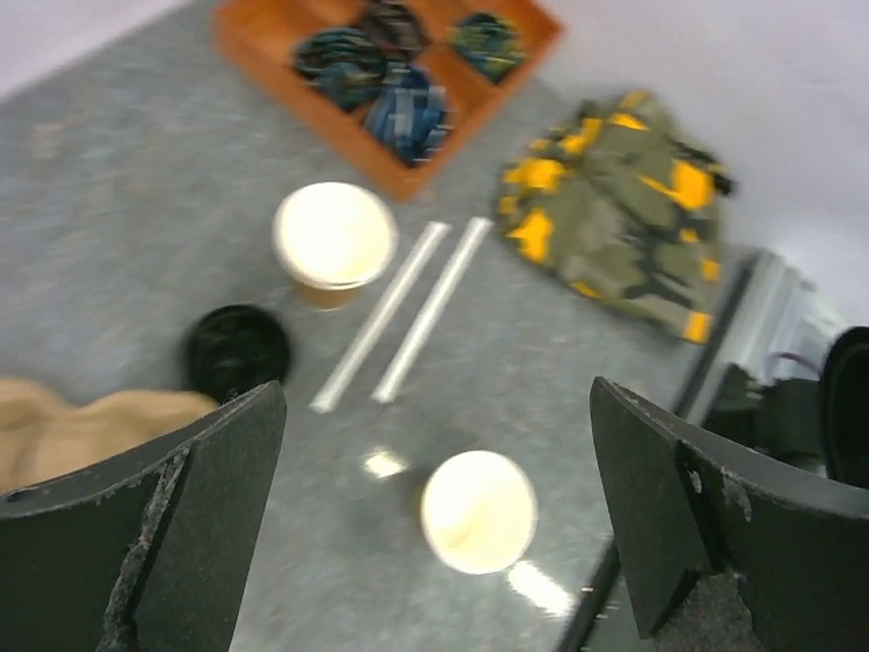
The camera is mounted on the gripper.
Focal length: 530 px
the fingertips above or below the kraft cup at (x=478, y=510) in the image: above
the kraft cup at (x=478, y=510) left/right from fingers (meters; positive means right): 0.031
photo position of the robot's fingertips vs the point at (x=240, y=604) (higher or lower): higher
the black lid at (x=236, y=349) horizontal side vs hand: left
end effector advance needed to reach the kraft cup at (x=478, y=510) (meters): 0.081
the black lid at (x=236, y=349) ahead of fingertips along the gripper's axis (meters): 0.198
